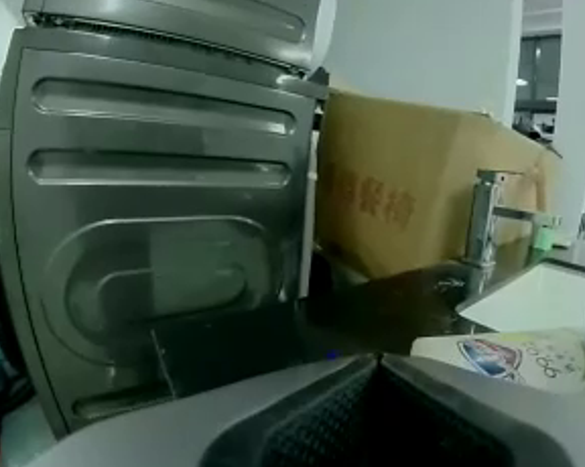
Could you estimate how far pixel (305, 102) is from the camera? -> 55.0cm, roughly.
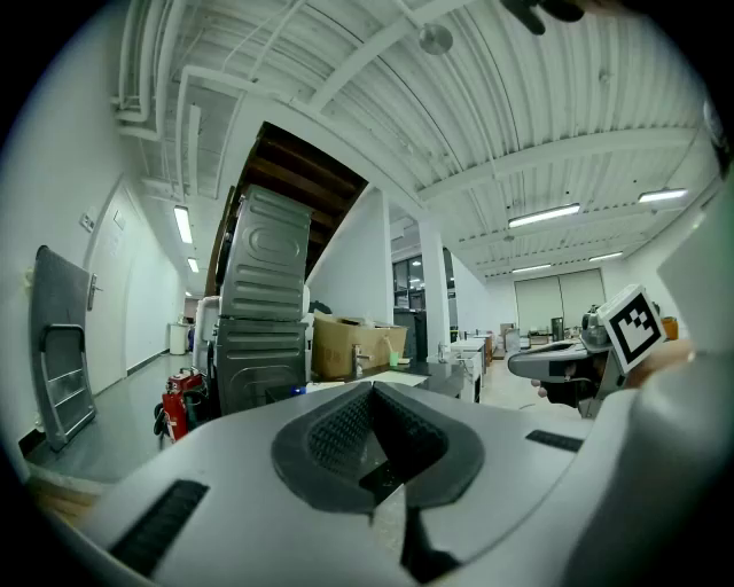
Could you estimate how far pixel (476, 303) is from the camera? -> 499.1cm, roughly.
